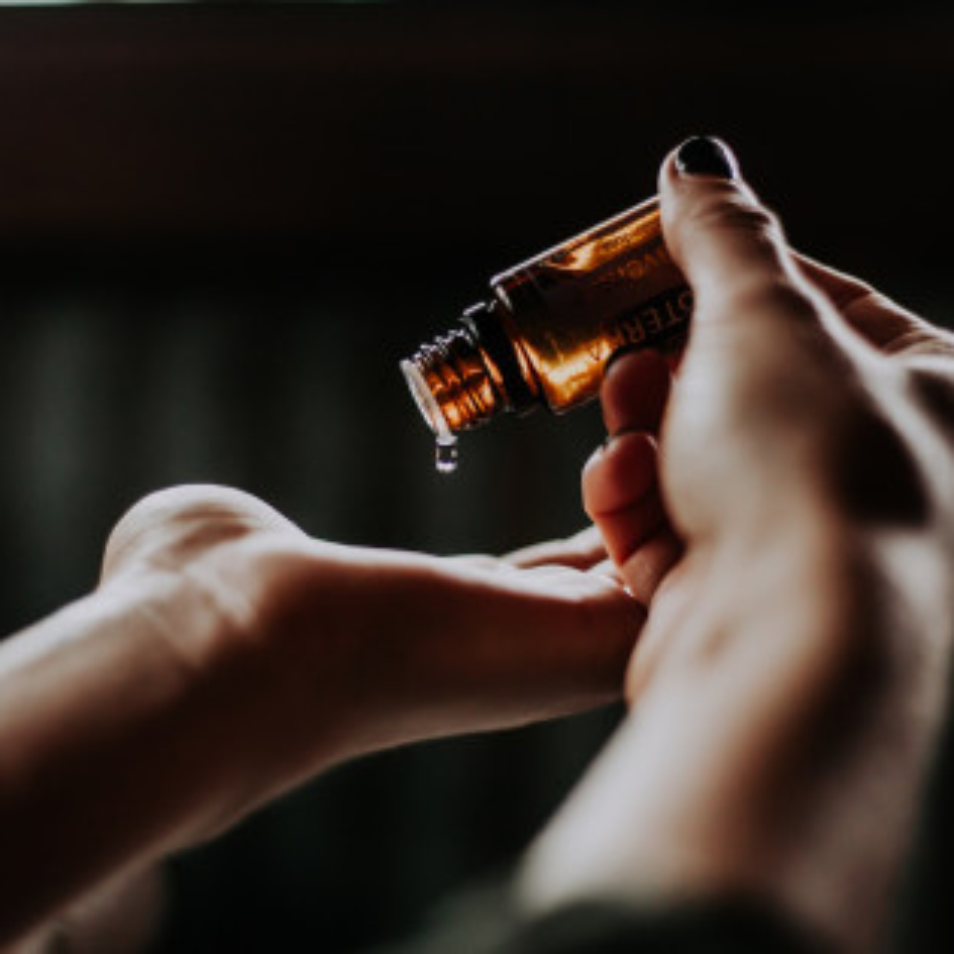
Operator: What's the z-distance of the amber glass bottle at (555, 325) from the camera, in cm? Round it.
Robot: Depth: 32 centimeters.
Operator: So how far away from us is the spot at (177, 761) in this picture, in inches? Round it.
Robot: Maybe 11 inches.
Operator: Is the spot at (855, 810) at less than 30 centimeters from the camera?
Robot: yes
